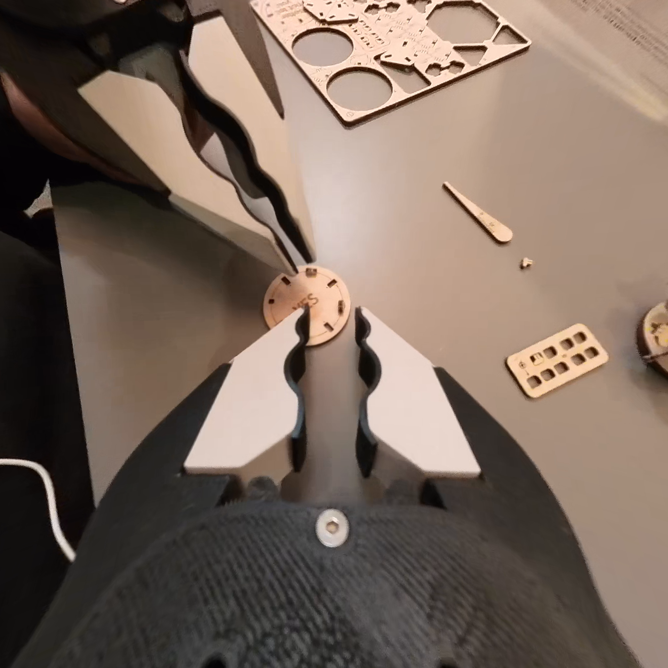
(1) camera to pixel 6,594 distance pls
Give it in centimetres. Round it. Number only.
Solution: 11
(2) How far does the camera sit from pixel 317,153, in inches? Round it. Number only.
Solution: 8
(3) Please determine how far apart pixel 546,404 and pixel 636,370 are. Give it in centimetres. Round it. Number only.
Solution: 6
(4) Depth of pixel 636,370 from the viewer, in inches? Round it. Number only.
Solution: 6
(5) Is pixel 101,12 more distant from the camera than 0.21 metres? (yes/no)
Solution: no
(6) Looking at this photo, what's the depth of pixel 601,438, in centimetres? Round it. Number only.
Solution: 15
